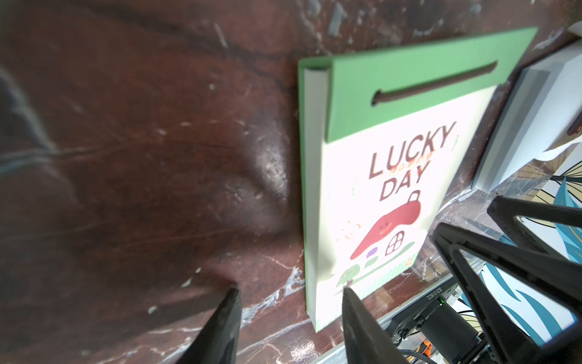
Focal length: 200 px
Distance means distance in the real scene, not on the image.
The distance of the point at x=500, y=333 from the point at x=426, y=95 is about 118 mm.
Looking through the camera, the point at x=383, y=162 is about 77 mm away.
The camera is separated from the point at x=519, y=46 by 79 mm.
